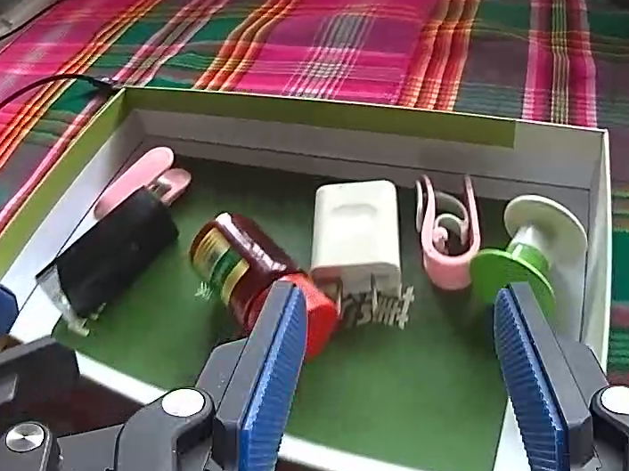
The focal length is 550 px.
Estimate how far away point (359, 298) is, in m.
0.205
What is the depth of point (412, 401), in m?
0.174
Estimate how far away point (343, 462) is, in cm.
16.0
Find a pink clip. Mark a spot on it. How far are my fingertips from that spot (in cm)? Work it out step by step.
Where the fingertips would meet: pixel (400, 310), depth ≈ 12.9 cm
Pink clip: pixel (445, 223), depth ≈ 21.0 cm
Ahead = object depth - fingertip depth = 21.0 - 12.9 = 8.1 cm
Right of the fingertips ≈ 1.8 cm
Down from the fingertips ≈ -1.2 cm
Straight-line distance = √(ahead² + right² + down²) = √(8.1² + 1.8² + (-1.2)²) = 8.4 cm
